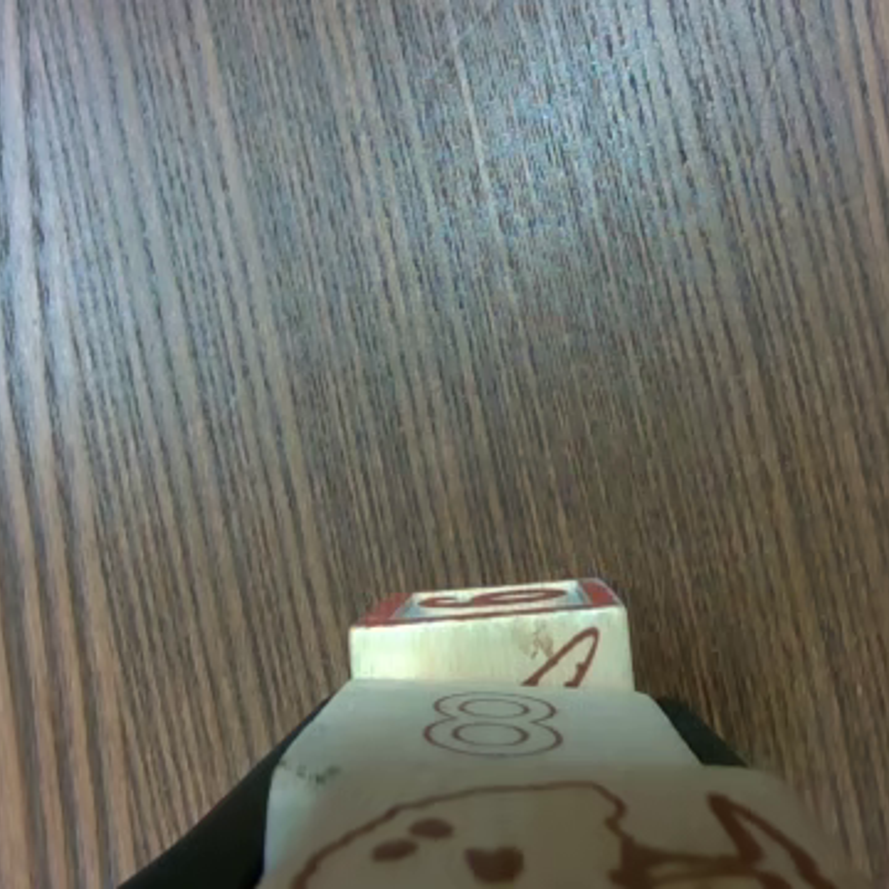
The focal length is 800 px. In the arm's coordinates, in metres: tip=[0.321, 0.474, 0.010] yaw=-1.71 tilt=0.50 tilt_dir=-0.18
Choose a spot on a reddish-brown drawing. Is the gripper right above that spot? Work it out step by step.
Reddish-brown drawing: at (477, 830)
Spot straight below the gripper: (502, 697)
Offset right in the picture ≈ -0.002 m
Offset up in the picture ≈ 0.006 m (measured parallel to the ground, though from here the point appears below the landing spot)
Picture right, in the arm's axes = (cos(yaw), sin(yaw)) = (cos(-1.71), sin(-1.71)) = (-0.139, -0.990)
Picture up, in the arm's axes = (-sin(yaw), cos(yaw)) = (0.990, -0.139)
Move = offset right × picture right + offset up × picture up = -0.002 × (-0.139, -0.990) + 0.006 × (0.990, -0.139) = (0.006, 0.001) m
New position = tip + move = (0.321, 0.474) + (0.006, 0.001) = (0.327, 0.475) m
Distance to move = √(0.006² + 0.001²) = 0.006 m
Lined up (within 0.02 m)? 0.006 < 0.02, so yes
